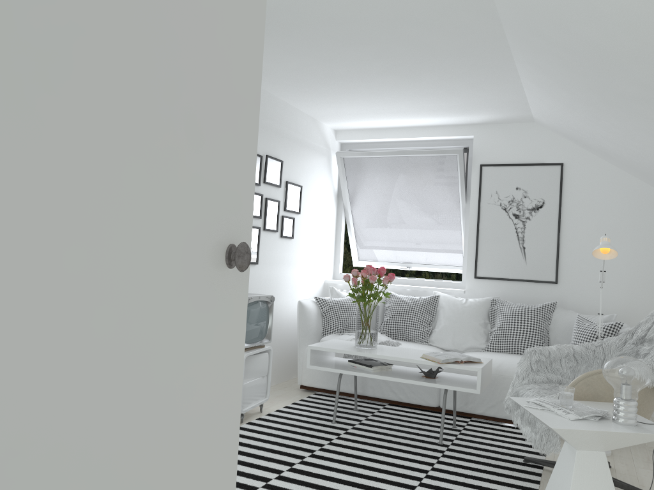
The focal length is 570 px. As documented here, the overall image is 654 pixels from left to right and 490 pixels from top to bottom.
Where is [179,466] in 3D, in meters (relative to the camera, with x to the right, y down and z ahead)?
(-0.18, 0.27, 0.70)

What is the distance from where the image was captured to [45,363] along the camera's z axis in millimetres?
538

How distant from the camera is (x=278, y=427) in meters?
3.73

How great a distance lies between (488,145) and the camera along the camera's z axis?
17.4 ft

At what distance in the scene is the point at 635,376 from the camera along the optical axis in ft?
7.52

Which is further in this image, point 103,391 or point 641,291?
point 641,291

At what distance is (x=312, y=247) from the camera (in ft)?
18.2

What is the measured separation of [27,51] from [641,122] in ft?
11.6

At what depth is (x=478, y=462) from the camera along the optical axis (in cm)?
329

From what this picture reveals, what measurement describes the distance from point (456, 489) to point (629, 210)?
122 inches

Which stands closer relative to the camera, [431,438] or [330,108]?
[431,438]

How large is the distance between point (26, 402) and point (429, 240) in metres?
5.52

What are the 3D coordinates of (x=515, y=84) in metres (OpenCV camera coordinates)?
(1.37, -1.17, 4.13)

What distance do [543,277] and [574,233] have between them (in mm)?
462

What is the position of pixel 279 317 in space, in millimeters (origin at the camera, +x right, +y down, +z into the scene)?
(-421, 641, 5012)

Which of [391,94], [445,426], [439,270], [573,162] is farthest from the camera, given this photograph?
[439,270]

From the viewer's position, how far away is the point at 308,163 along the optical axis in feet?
17.7

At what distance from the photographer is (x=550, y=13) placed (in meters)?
2.59

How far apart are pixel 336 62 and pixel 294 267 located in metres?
2.02

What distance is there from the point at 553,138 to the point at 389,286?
6.65 feet

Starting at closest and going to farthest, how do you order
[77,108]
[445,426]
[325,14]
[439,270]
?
[77,108] → [325,14] → [445,426] → [439,270]

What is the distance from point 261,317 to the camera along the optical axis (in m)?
4.00

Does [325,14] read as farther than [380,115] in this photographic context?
No
